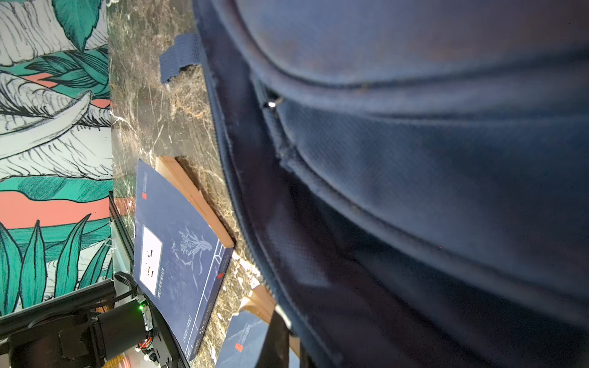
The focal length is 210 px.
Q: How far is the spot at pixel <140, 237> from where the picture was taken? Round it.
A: Approx. 25 centimeters.
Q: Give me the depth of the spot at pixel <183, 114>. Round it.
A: Approx. 20 centimeters.
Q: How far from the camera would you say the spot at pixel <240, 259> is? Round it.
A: Approx. 17 centimeters.
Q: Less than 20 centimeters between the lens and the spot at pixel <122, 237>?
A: No.
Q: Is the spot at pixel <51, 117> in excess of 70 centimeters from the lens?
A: No.
